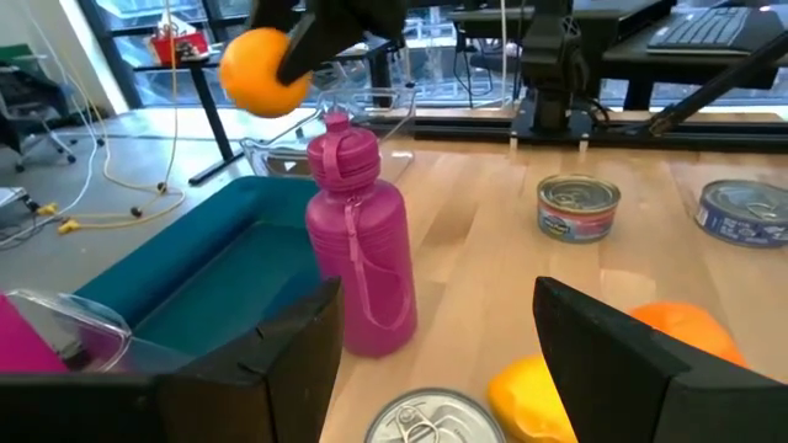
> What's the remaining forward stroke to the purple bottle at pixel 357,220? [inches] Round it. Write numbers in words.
Six inches
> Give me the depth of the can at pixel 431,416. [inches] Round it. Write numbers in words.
Ten inches
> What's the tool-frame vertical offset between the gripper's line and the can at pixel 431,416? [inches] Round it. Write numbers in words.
Down: six inches
